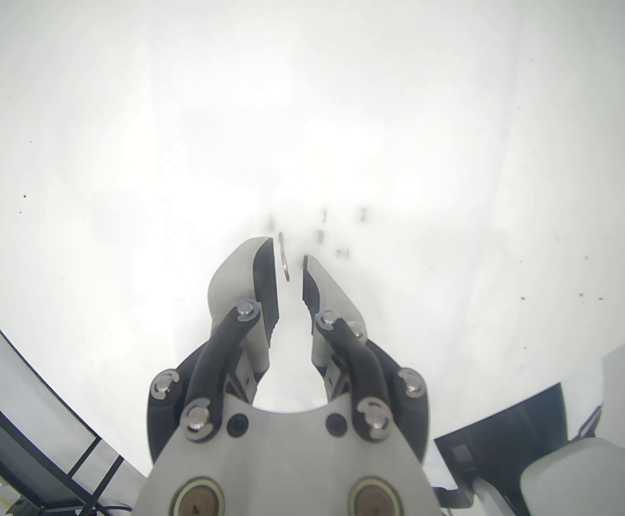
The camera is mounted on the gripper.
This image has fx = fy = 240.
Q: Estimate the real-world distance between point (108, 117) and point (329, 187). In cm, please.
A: 14.2 centimeters
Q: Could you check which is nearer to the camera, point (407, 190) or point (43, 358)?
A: point (407, 190)
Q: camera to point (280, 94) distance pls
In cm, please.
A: 12.8 centimeters
